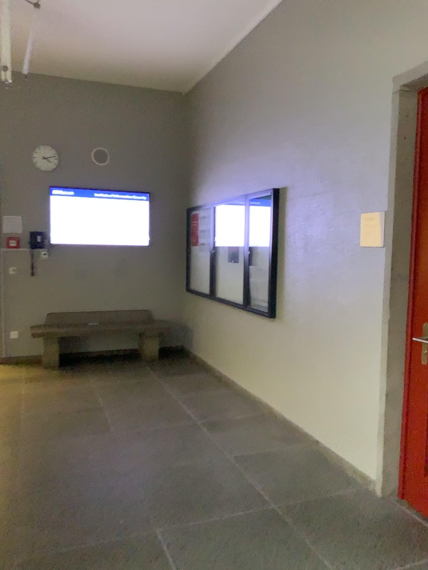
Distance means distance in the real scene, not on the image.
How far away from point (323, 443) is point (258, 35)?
3.55 metres

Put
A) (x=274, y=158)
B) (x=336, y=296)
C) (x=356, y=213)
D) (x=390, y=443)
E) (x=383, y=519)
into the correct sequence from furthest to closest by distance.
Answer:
(x=274, y=158) → (x=336, y=296) → (x=356, y=213) → (x=390, y=443) → (x=383, y=519)

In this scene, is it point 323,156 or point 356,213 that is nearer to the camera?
point 356,213

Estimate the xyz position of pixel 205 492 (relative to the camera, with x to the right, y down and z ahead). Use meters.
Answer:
(-0.05, 1.29, 2.87)

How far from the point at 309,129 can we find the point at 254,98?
111 centimetres

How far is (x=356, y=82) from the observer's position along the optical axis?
9.92ft

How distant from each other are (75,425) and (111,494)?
1.16 m

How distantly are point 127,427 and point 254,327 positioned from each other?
1480 mm

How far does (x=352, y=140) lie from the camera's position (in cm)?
308

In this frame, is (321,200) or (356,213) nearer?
(356,213)

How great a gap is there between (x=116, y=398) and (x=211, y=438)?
1.27 metres

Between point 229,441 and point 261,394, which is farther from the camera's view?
point 261,394

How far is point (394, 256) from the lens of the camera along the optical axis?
2.71 m

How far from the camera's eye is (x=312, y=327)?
355cm

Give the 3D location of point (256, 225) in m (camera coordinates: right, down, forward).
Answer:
(0.40, -0.50, 4.41)

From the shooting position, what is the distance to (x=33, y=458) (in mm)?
3260

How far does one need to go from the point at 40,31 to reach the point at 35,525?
3717mm

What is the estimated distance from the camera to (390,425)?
2783 millimetres

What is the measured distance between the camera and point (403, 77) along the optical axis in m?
2.58

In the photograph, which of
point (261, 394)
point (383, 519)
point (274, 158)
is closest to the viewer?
point (383, 519)

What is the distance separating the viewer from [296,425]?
3760mm

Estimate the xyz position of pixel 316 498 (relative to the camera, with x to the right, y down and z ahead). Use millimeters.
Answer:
(611, 1302, 2801)

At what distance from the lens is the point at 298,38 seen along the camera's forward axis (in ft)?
12.1
